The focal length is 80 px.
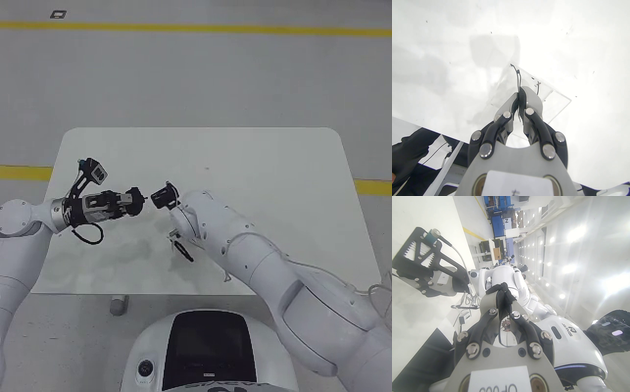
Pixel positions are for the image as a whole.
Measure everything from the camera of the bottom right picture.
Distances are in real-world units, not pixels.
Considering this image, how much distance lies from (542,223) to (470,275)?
6.842m

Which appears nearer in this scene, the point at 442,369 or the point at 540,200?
the point at 442,369

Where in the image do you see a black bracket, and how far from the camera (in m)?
(420, 251), 0.112 m

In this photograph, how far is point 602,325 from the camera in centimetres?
44.3

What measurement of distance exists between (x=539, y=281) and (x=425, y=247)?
689.2cm

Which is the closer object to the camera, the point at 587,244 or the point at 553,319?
the point at 553,319

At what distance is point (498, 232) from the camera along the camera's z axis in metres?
5.632

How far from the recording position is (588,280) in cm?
343.6

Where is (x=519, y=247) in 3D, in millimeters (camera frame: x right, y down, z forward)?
(1074, -3815, 6849)

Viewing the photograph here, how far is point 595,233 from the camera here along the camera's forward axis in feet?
9.791

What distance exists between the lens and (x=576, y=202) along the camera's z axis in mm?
3390

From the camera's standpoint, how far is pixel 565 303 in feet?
15.117

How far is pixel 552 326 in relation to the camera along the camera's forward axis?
0.457 meters

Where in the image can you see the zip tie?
[499, 329]

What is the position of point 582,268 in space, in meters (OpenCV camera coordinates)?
(3.250, -1.064, 3.561)

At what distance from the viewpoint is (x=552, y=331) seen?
0.437 m

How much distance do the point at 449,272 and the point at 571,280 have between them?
5.185 m

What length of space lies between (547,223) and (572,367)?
22.243 feet

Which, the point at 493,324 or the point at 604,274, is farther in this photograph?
the point at 604,274
